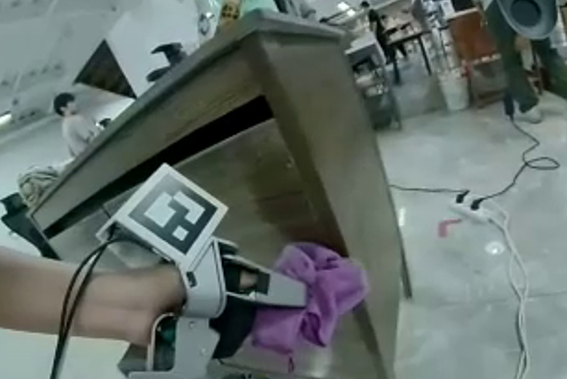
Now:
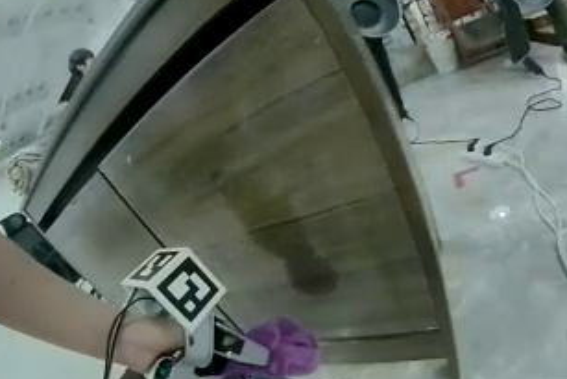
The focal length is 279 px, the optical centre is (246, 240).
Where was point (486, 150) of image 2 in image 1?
[474, 204]
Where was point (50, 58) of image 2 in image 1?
[70, 38]
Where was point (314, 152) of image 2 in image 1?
[280, 243]
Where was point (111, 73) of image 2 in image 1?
[119, 141]
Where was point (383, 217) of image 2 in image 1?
hidden
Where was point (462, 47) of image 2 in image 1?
[475, 87]
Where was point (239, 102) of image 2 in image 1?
[223, 194]
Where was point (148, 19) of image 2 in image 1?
[153, 109]
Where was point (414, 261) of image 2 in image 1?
[356, 333]
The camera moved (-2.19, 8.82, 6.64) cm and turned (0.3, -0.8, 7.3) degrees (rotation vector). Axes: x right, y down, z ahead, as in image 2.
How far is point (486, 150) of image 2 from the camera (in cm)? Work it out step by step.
In image 1: (474, 204)
Lens distortion: too large to triangulate
Estimated depth: about 82.6 cm
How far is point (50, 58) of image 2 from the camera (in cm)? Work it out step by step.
In image 1: (70, 38)
Lens distortion: too large to triangulate
Estimated depth: about 304.9 cm
